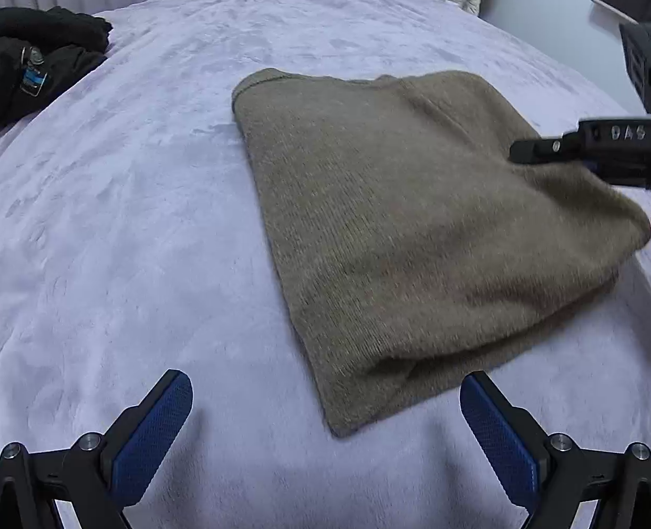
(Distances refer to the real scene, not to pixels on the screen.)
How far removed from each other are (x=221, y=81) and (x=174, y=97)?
55 mm

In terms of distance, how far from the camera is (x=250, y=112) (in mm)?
229

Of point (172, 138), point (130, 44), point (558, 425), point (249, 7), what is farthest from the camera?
point (249, 7)

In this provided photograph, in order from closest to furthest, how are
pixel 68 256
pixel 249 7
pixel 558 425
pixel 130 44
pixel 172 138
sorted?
pixel 558 425 → pixel 68 256 → pixel 172 138 → pixel 130 44 → pixel 249 7

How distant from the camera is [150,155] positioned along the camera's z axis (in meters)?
0.231

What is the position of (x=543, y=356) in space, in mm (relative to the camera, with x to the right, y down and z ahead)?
(122, 50, 146)

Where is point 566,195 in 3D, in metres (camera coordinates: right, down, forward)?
(0.155, -0.047, 0.164)

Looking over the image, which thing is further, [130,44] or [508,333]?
[130,44]

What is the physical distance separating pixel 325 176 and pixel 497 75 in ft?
1.368

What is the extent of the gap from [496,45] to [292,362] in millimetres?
735

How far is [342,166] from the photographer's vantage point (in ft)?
0.563

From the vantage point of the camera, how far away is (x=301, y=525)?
10.0 centimetres

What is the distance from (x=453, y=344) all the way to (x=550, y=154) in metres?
0.149

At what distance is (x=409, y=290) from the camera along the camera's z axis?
0.438 ft

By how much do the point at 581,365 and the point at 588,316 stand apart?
0.124 feet

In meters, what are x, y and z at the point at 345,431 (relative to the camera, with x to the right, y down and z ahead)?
(0.008, 0.070, 0.123)

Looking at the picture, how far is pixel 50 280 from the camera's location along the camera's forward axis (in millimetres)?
161

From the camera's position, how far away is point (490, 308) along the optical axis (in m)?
0.134

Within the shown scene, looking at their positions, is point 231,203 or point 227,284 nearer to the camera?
point 227,284

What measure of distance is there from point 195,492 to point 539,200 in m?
0.234

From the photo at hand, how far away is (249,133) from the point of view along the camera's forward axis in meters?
0.220

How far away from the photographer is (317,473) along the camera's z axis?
0.373ft

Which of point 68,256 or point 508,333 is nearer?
point 508,333
